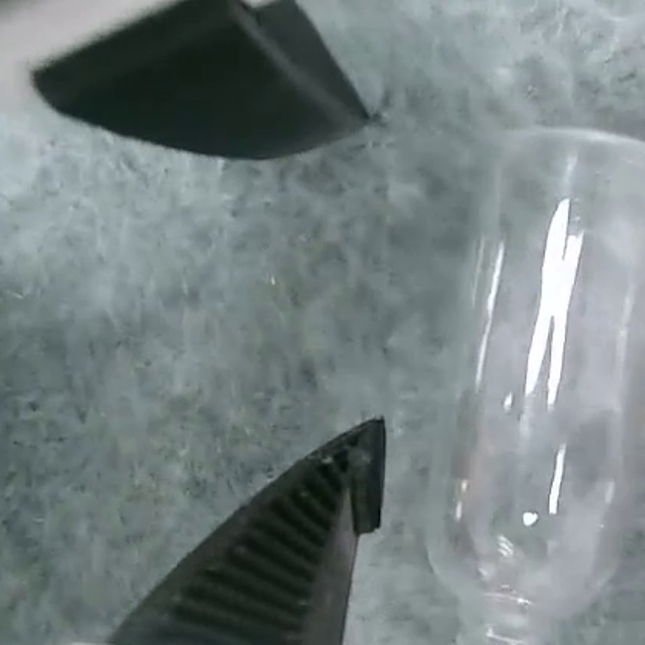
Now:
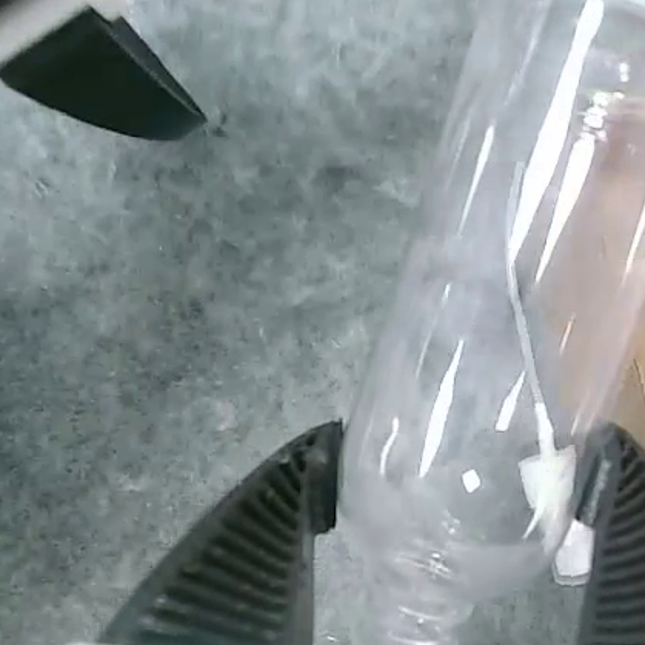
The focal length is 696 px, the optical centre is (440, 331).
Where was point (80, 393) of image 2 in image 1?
[138, 473]
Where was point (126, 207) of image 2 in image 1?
[234, 213]
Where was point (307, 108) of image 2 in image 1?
[503, 98]
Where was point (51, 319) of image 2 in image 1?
[113, 362]
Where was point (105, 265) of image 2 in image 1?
[193, 294]
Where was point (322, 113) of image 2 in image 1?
[523, 108]
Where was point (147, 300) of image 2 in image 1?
[243, 353]
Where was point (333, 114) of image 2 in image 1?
[537, 113]
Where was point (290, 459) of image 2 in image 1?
on the gripper
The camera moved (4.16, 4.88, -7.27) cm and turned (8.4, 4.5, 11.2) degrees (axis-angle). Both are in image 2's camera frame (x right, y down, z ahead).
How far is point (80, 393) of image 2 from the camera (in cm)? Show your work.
In image 1: (138, 473)
Lens distortion: small
Without the rotation = (138, 473) rotated by (-8.4, -4.5, -11.2) degrees = (101, 658)
Parallax in y = 658 - 393 = 265 px
Pixels from centre = 658 - 331 = 327 px
Depth = (focal length · move down - pixels from centre · move ahead) / parallax = (696 · 4.88 - 327 · (-7.27)) / 265 = (3396.48 - (-2377.29)) / 265 = 5773.77 / 265 = 21.8 cm
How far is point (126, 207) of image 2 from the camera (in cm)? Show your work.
In image 1: (234, 213)
Lens distortion: small
Without the rotation = (234, 213) rotated by (-8.4, -4.5, -11.2) degrees = (166, 362)
Parallax in y = 362 - 207 = 155 px
Pixels from centre = 362 - 331 = 31 px
Depth = (focal length · move down - pixels from centre · move ahead) / parallax = (696 · 4.88 - 31 · (-7.27)) / 155 = (3396.48 - (-225.37)) / 155 = 3621.85 / 155 = 23.4 cm
